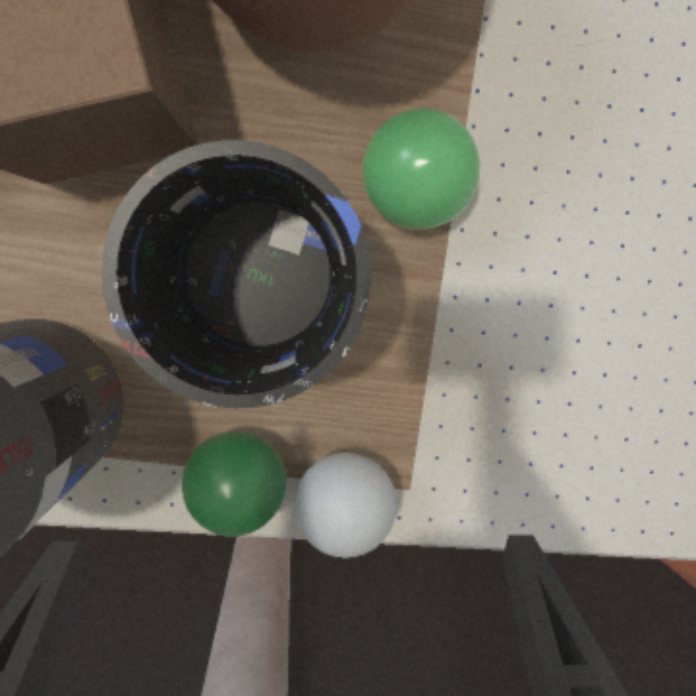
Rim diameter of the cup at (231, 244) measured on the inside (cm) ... 6.1 cm
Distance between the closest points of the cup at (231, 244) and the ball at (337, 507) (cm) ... 4.2 cm
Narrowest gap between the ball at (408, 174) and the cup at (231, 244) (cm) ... 1.7 cm
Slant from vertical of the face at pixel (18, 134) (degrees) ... 0°
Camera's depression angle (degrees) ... 82°
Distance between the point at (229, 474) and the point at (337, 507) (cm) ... 4.1 cm
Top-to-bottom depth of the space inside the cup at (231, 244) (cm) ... 9.0 cm
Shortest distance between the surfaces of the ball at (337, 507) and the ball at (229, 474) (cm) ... 0.4 cm
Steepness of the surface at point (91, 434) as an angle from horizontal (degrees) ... 90°
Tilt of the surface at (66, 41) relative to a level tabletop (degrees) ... 0°
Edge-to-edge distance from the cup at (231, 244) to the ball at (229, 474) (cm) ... 2.7 cm
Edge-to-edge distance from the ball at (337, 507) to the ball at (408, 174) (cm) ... 8.9 cm
